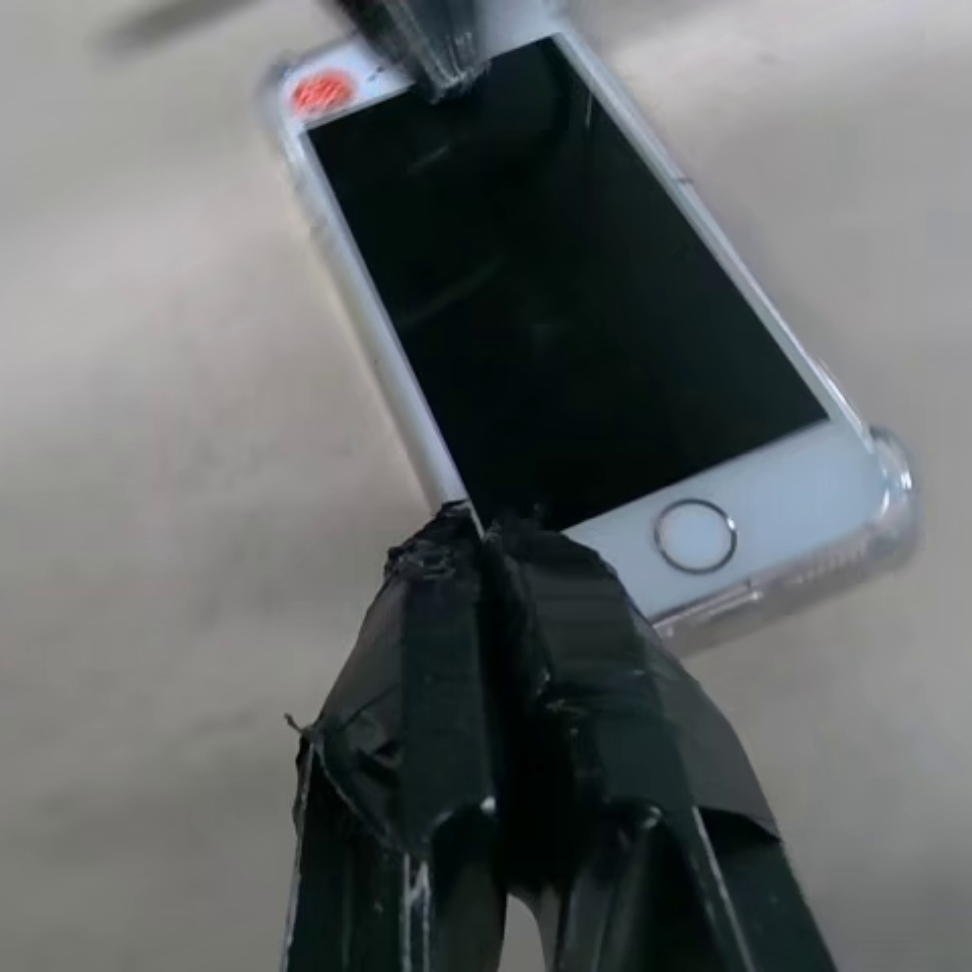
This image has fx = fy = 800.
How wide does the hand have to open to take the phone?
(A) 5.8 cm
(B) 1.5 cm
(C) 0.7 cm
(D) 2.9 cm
A
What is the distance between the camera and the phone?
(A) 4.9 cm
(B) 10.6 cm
B
